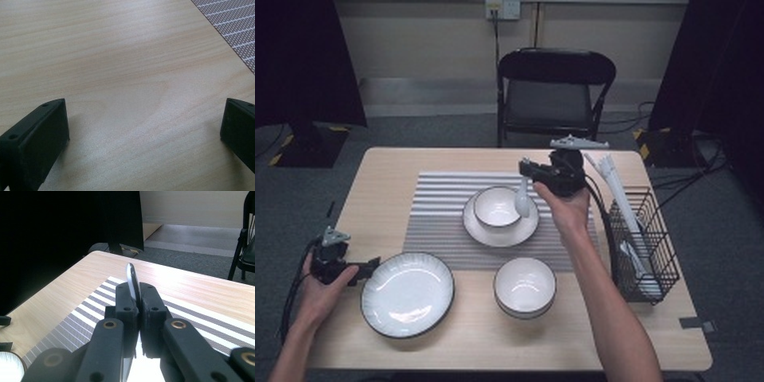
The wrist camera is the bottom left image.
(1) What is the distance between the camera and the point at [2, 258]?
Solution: 1.058 meters
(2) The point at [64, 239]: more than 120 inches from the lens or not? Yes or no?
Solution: no
